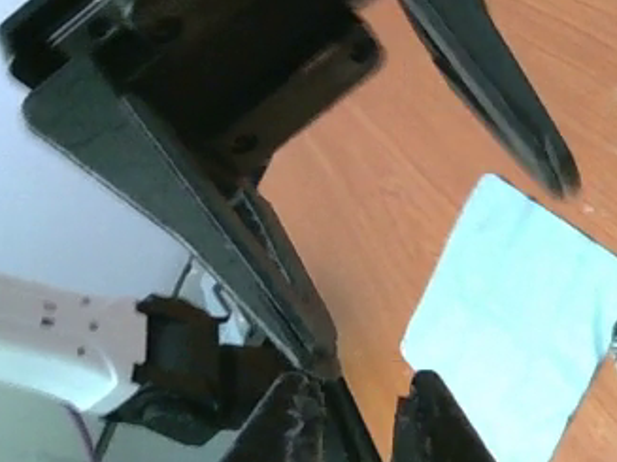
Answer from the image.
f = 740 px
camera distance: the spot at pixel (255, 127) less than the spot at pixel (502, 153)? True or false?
True
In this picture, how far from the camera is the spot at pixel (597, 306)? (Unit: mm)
362 mm
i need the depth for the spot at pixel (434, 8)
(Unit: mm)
130 mm
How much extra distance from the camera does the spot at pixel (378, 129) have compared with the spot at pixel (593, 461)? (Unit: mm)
231 mm
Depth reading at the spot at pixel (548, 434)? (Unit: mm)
375 mm
